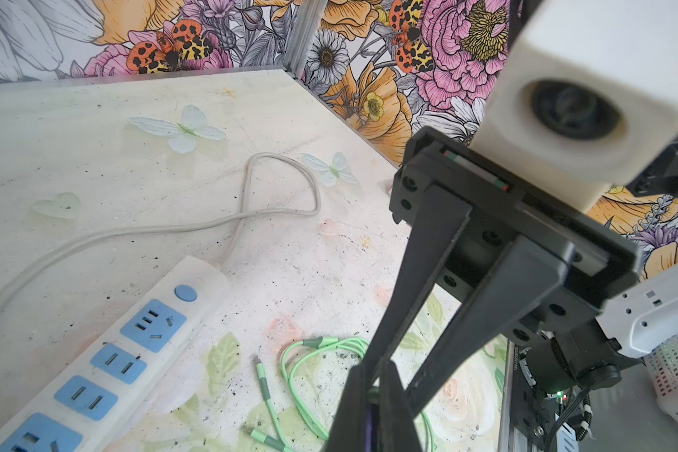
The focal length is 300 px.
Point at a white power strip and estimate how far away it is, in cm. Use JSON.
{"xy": [43, 450], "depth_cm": 18.3}
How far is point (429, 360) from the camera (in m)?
0.11
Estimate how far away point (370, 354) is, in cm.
10.9
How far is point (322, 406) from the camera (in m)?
0.30
